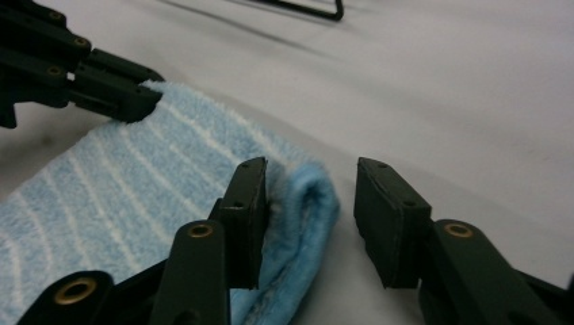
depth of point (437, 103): 129 mm
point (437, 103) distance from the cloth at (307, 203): 76 mm
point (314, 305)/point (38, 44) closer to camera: point (314, 305)
